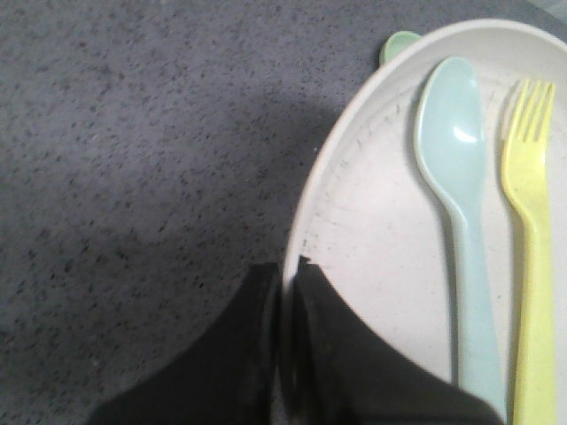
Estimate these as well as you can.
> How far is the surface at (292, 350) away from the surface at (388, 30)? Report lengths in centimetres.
The vector from the surface at (292, 350) to the surface at (388, 30) has a length of 32.7 cm.
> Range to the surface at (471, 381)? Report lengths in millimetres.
The surface at (471, 381) is at a depth of 172 mm.
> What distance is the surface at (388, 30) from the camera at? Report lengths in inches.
Measured from the camera, the surface at (388, 30) is 14.6 in away.
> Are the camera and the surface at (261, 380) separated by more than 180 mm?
no
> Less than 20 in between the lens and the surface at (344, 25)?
yes
